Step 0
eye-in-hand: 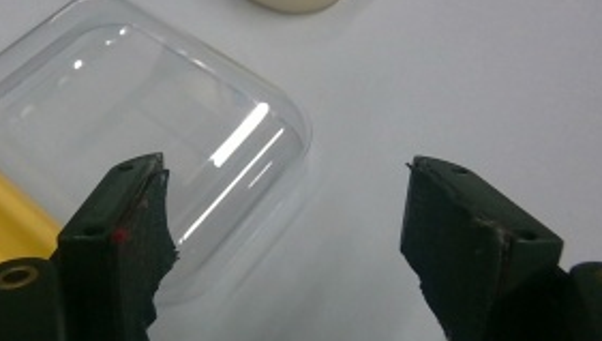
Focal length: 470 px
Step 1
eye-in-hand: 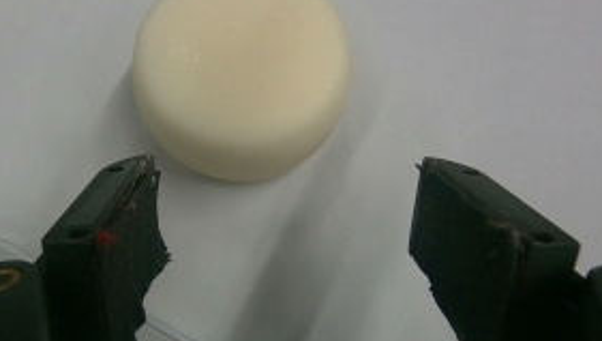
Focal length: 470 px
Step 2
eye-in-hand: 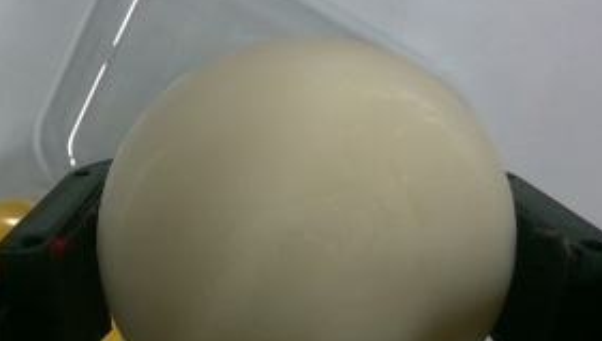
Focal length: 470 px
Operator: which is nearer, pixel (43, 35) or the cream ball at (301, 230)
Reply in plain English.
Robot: The cream ball at (301, 230), it seems.
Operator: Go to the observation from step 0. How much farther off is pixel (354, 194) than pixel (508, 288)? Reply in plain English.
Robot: 11.2 centimetres, approximately.
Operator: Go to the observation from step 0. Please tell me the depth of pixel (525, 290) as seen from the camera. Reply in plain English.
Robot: 7.6 centimetres or so.
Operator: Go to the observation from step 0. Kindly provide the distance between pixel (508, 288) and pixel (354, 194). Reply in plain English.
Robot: Looks like 11.3 centimetres.
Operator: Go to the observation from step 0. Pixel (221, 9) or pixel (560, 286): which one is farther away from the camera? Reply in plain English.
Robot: Pixel (221, 9) is further.
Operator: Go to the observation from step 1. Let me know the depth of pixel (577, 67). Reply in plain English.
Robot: I'd estimate 18.3 centimetres.
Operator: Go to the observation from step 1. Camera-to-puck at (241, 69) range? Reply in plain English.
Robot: Approximately 13.0 centimetres.
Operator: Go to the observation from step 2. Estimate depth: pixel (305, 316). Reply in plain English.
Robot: It's 7.3 centimetres away.
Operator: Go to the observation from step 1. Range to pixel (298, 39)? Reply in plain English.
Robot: I'd estimate 13.5 centimetres.
